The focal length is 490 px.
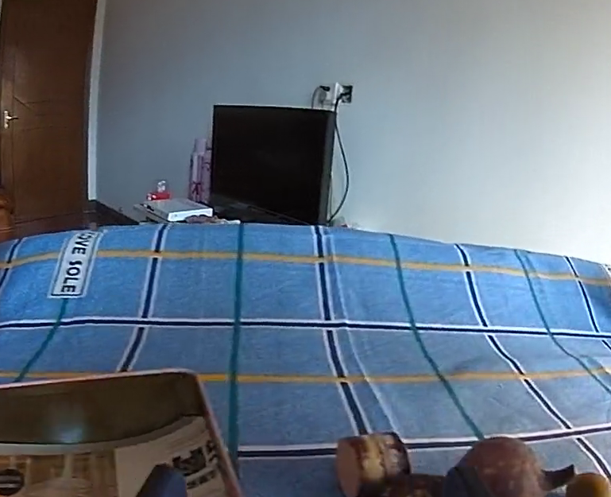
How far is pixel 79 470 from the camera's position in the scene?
21.4 centimetres

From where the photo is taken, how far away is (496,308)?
1.511 ft

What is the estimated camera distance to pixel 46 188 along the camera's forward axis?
12.907 ft

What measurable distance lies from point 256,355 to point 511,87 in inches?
50.50

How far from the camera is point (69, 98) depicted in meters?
3.88

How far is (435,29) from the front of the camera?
4.839 feet

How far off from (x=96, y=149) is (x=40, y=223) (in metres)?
0.86

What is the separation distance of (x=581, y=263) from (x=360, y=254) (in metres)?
0.29

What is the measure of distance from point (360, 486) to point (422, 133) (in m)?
1.50

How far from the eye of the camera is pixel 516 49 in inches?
50.00

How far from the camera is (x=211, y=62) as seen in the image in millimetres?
2503

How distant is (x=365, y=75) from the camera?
1.72 m

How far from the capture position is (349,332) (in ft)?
1.31

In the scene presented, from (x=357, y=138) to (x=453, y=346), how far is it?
1.48m

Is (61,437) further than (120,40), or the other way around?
(120,40)

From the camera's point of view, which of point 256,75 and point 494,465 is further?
point 256,75

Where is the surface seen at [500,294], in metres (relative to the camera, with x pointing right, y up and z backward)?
(0.201, -0.042, -0.473)

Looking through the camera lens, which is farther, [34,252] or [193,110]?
[193,110]

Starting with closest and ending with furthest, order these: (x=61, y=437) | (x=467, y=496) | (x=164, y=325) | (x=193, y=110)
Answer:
(x=467, y=496) < (x=61, y=437) < (x=164, y=325) < (x=193, y=110)

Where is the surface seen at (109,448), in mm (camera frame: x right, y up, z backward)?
(-109, -105, -234)

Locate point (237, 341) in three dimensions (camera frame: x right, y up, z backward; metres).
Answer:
(-0.053, -0.072, -0.372)

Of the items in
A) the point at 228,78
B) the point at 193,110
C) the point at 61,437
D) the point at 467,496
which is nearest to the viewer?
the point at 467,496

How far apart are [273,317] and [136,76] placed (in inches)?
135.62
